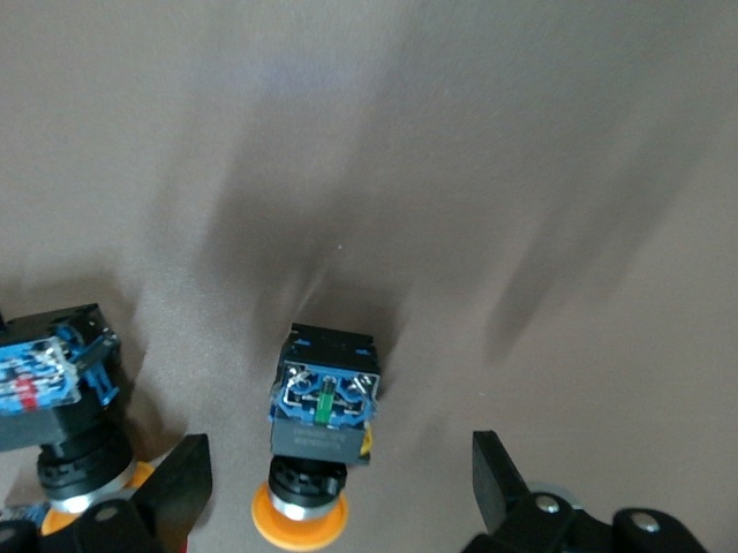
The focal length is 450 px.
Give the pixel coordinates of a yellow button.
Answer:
[324,432]

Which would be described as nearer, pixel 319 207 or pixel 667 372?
pixel 319 207

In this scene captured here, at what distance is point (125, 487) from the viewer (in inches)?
6.69

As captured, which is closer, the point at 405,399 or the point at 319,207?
the point at 319,207

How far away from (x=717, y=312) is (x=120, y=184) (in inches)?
9.59

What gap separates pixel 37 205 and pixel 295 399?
112 mm

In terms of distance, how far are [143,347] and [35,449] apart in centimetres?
6.9

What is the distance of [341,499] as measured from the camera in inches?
7.28

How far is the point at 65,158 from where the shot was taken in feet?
0.49

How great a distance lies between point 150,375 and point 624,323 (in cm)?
19.8

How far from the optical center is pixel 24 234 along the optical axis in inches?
6.16

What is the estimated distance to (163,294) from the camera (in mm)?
168

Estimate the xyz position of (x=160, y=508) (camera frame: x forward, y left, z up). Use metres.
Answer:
(0.114, 0.055, -0.060)

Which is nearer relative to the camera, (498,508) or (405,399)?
(498,508)

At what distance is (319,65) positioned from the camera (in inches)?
5.72

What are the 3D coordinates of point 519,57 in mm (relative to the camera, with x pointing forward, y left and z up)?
(149, -50, 75)

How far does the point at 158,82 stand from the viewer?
0.470 ft

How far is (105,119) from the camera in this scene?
14.6 cm
